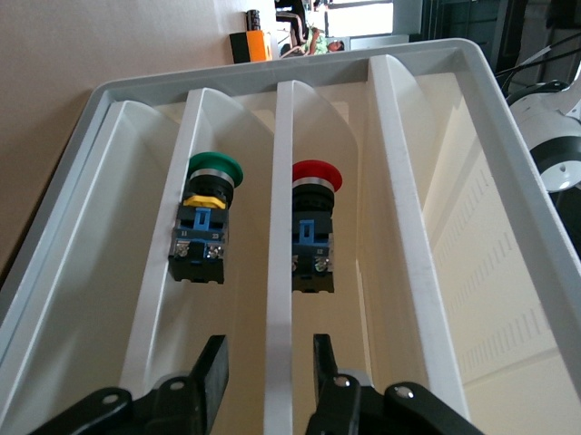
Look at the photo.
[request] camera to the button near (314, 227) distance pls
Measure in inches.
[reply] 7.6
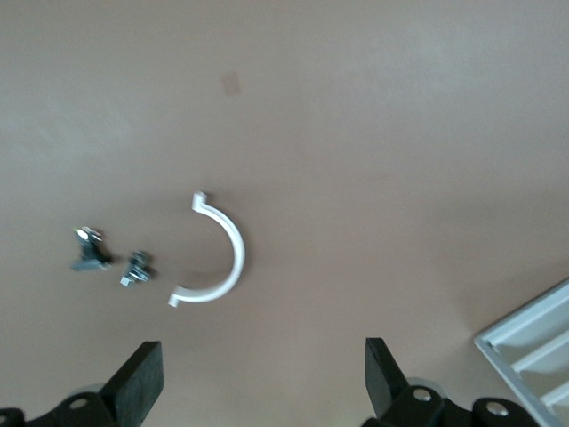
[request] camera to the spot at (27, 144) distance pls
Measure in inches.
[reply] 20.6
